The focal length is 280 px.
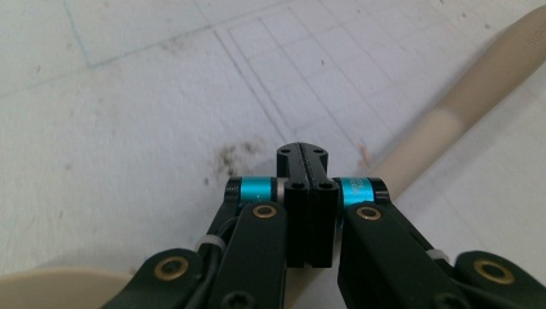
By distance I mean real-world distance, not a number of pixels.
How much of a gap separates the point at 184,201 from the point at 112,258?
1.21 inches

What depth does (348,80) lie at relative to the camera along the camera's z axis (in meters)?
0.14

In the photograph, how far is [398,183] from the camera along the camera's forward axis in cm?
10.4

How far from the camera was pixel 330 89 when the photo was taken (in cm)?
13.6

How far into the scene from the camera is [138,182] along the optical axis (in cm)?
11.1

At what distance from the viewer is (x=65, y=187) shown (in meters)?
0.11

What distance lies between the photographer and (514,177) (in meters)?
0.12

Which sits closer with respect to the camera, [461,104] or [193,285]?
[193,285]

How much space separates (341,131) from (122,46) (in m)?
0.12

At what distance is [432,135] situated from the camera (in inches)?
4.54

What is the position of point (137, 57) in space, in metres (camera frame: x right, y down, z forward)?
(-0.068, -0.048, 0.139)

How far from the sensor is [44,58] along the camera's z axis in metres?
0.14

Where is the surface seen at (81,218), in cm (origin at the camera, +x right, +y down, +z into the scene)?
(-7.2, 2.4, 10.4)

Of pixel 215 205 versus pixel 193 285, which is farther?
pixel 215 205

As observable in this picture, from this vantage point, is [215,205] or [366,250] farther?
[215,205]

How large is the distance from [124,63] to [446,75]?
16.3 centimetres

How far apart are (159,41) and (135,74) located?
0.02 metres
